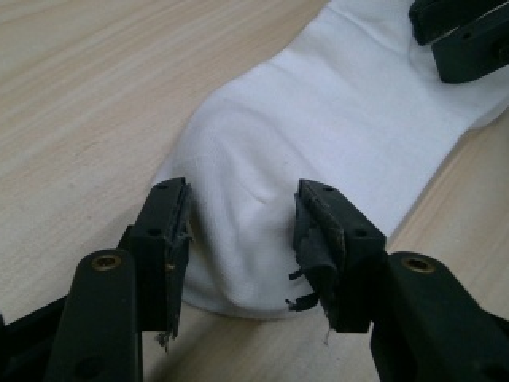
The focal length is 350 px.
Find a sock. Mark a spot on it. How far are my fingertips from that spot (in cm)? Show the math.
Where the fingertips would meet: at (242, 214), depth ≈ 11.4 cm
Sock: at (342, 115), depth ≈ 14.0 cm
Forward = object depth - fingertip depth = 14.0 - 11.4 = 2.6 cm
Right of the fingertips ≈ 4.3 cm
Down from the fingertips ≈ -3.8 cm
Straight-line distance = √(forward² + right² + down²) = √(2.6² + 4.3² + (-3.8)²) = 6.3 cm
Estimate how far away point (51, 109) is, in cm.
12.9
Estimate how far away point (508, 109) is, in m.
0.172
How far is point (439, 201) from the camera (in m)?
0.138
